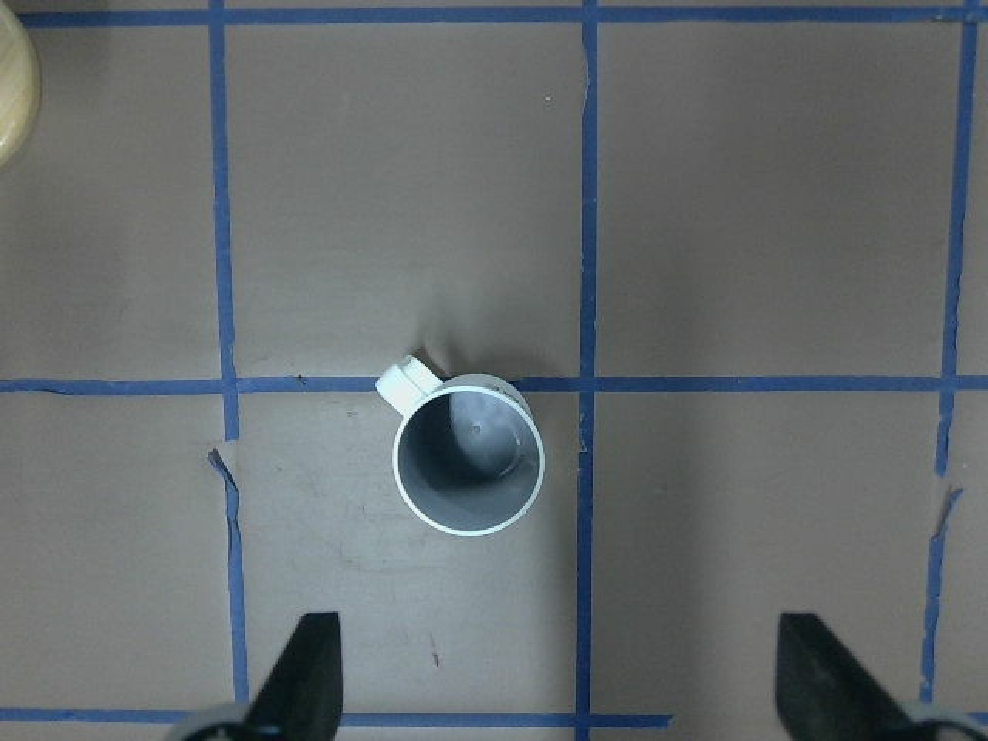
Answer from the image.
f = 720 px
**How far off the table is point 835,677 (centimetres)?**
Its height is 36.7 centimetres.

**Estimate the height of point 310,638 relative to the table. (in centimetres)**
Its height is 35.6 centimetres.

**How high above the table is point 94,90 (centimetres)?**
Its height is 0.0 centimetres.

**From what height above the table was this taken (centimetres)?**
The camera is at 47.6 centimetres.

